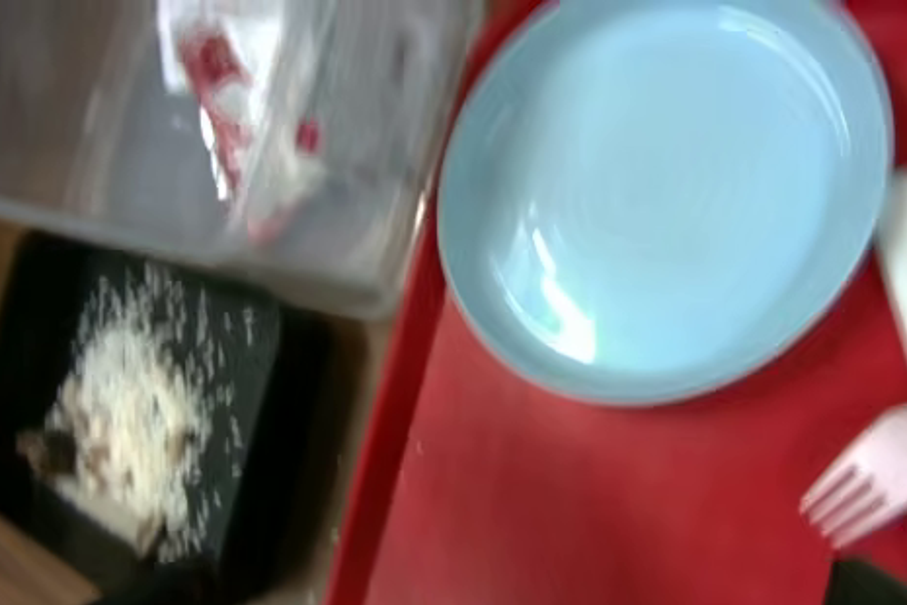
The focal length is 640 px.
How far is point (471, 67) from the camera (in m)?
0.31
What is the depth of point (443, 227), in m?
0.29
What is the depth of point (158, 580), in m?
0.08
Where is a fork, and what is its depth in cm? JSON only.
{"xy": [900, 459], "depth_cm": 20.3}
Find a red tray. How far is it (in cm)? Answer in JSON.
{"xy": [588, 566], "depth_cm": 26.4}
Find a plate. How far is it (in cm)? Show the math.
Location: (670, 153)
Endpoints: (439, 201), (882, 201)
Span in pixels = 882 - 439 = 443 px
True span ~ 18.1 cm
Depth = focal length * true span / span in pixels = 640 * 18.1 / 443 = 26.1 cm
